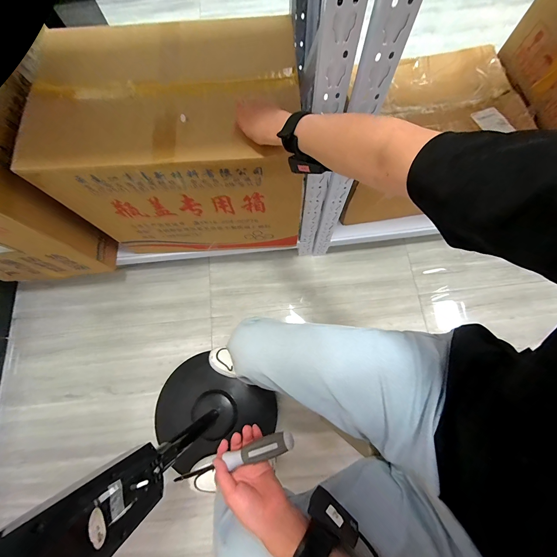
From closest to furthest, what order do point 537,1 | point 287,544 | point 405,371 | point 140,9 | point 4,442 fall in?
point 287,544 < point 405,371 < point 537,1 < point 4,442 < point 140,9

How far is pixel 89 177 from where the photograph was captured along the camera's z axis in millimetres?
565

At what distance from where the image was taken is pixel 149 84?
1.936 feet

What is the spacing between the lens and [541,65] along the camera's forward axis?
2.217 ft

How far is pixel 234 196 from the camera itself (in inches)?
25.74

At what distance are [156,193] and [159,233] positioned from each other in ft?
0.737

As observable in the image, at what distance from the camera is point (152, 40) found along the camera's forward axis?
59.8 cm

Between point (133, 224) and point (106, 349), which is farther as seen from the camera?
point (106, 349)

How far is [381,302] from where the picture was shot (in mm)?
1044

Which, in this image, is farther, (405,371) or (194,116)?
(194,116)

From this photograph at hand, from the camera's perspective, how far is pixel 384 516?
1.239ft

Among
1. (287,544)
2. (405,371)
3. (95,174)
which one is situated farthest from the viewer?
(95,174)

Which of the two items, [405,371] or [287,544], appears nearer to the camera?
[287,544]

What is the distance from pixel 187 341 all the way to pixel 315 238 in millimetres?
611

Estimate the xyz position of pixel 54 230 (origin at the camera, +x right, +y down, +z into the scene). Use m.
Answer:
(-0.589, -0.126, 0.710)

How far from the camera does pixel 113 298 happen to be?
1088 mm

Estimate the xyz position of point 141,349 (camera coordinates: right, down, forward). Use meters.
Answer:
(-0.518, 0.268, 1.015)

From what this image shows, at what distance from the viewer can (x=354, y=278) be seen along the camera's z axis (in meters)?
1.072

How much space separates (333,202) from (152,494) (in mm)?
710

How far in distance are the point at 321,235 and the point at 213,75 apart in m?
0.530

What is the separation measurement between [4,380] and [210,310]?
819mm

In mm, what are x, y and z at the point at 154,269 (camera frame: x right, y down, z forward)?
(-506, -38, 1102)

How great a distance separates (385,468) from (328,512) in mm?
138
